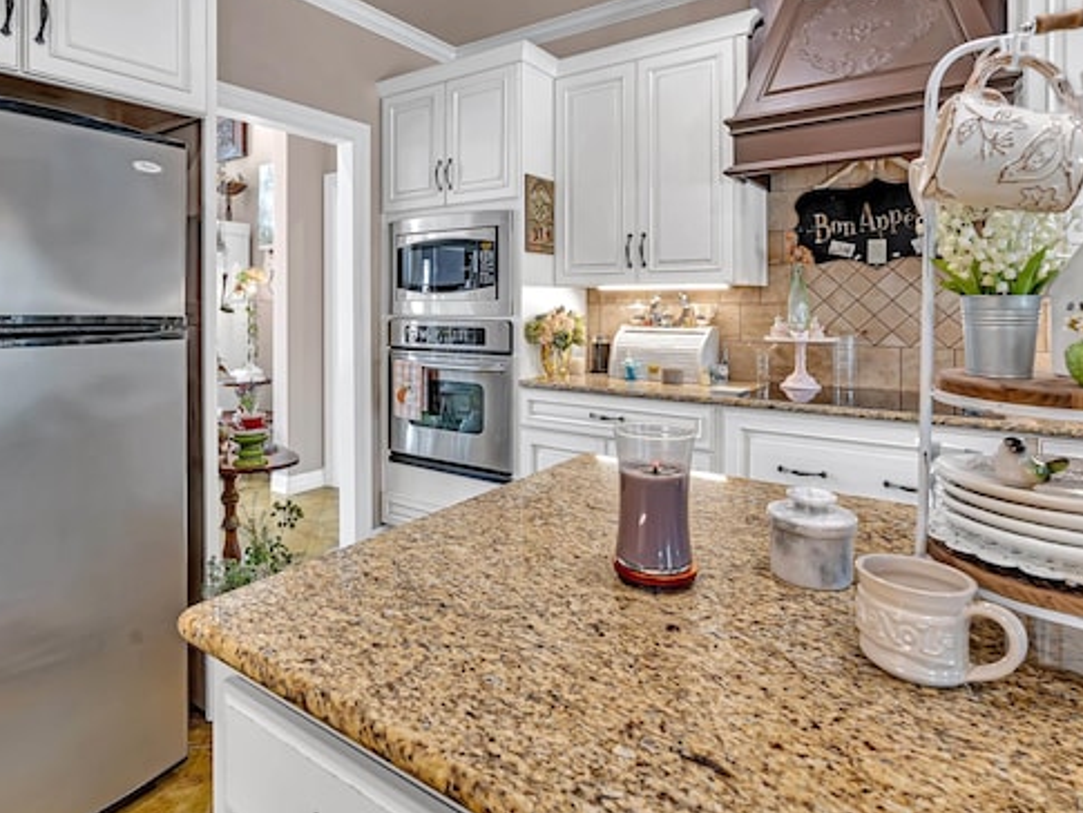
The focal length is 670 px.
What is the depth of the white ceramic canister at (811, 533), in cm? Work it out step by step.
Opposite edges: (811, 487), (812, 590)
Real span ~ 14.1 cm
Apparent span = sqrt((812 - 811)**2 + (590 - 487)**2) = 103 px
Distance = focal length * real span / apparent span = 670 * 14.1 / 103 = 91.7 cm
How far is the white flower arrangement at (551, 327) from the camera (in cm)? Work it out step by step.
Opposite edges: (524, 327), (584, 327)
Real span ~ 28.4 cm
Apparent span = 584 - 524 = 60 px
Distance = focal length * real span / apparent span = 670 * 28.4 / 60 = 317.1 cm
